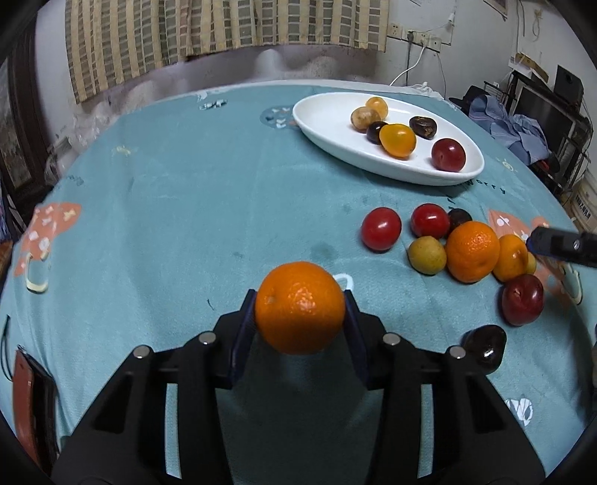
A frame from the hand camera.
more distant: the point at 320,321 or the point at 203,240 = point at 203,240
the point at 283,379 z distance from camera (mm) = 101
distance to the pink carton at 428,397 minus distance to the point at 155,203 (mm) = Not in frame.
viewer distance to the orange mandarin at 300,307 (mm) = 91
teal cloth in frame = Yes.
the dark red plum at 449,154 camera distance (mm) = 197
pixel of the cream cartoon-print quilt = Not in the image.
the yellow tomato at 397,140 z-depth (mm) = 213
